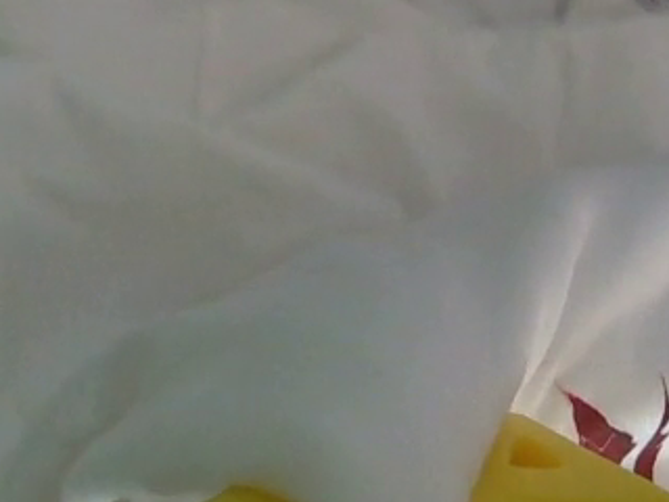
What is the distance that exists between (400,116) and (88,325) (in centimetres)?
11.3

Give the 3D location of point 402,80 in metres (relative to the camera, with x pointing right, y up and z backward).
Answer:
(0.022, 0.056, -0.264)

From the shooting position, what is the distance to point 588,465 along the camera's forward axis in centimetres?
7.8

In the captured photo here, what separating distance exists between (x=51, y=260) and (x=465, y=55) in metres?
0.15

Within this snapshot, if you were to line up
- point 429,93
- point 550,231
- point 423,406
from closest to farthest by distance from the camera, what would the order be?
point 423,406 < point 550,231 < point 429,93

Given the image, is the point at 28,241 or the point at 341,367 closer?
the point at 341,367

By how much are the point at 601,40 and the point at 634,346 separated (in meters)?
0.23

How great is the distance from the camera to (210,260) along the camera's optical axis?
229 mm

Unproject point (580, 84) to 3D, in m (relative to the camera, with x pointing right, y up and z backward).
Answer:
(0.094, 0.064, -0.304)

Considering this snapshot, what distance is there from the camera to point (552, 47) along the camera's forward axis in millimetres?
297

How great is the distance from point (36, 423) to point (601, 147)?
21.5 cm

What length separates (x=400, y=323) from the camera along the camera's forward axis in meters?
0.08

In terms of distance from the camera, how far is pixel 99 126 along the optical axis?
217 millimetres

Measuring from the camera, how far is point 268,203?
0.24 meters

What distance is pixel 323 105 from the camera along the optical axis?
0.25m

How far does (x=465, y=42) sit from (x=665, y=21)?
115 mm

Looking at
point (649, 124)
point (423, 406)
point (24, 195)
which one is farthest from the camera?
point (649, 124)

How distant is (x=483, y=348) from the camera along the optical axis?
0.280 feet

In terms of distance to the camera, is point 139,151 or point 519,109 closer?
point 139,151

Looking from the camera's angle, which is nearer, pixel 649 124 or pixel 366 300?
pixel 366 300

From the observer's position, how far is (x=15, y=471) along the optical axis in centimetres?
20.5

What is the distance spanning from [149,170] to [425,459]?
6.41 inches

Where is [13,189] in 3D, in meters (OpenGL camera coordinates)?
(-0.076, 0.015, -0.206)
